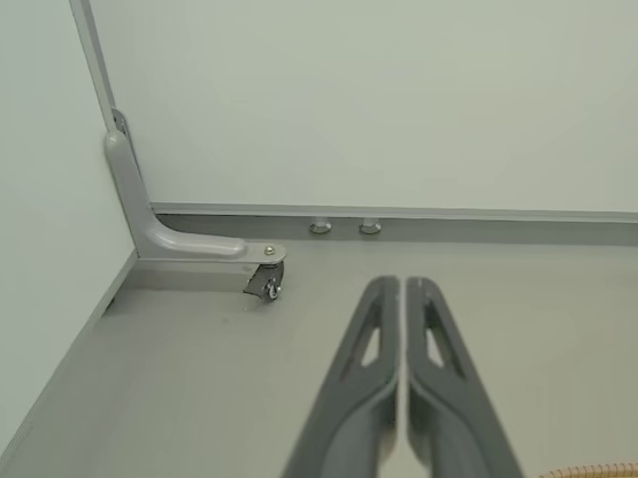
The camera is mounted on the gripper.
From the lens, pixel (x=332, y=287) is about 877 millimeters away.
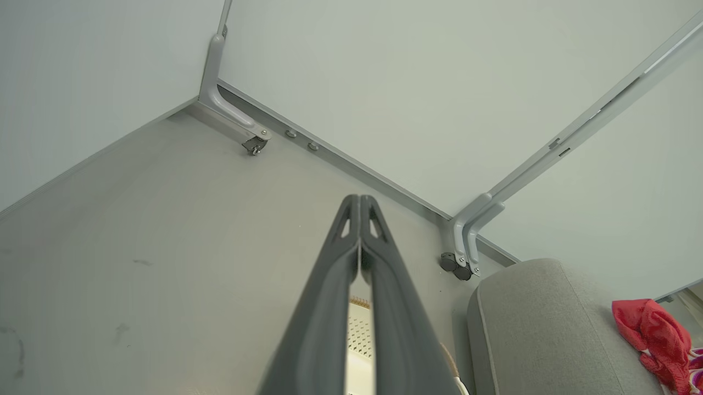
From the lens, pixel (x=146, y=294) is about 446 millimeters away.
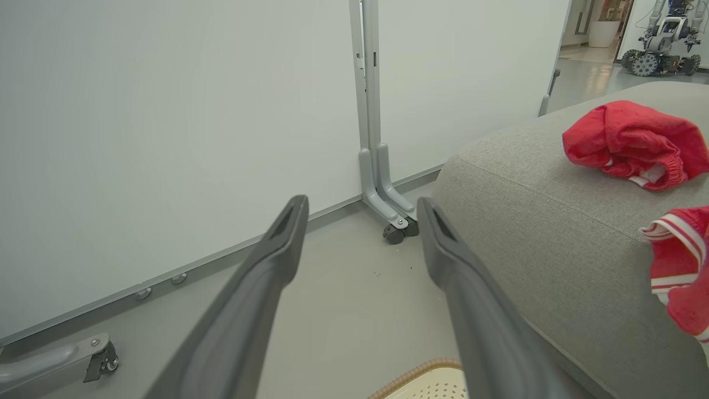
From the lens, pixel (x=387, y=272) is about 714 millimeters away.
